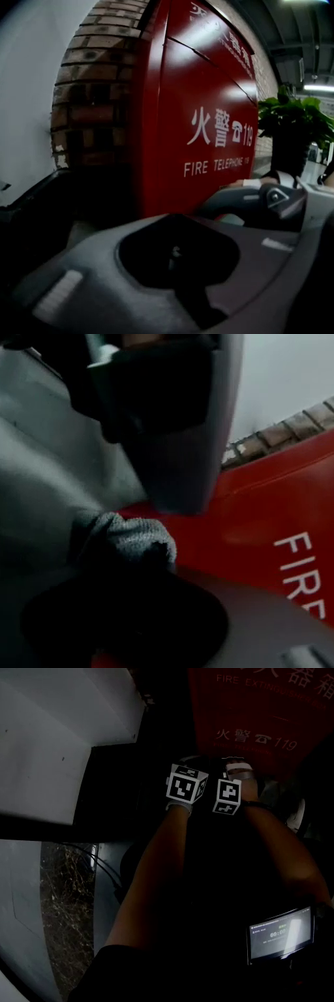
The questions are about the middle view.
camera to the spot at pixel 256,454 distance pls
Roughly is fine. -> roughly 32cm
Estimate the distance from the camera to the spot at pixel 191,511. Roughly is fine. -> roughly 9cm
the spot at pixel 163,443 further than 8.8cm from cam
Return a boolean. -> false
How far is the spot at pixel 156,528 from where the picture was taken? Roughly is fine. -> roughly 9cm
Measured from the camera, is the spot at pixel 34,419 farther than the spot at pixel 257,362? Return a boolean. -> false
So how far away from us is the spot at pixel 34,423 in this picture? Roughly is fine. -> roughly 14cm
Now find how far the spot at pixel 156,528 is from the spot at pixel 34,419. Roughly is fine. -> roughly 20cm
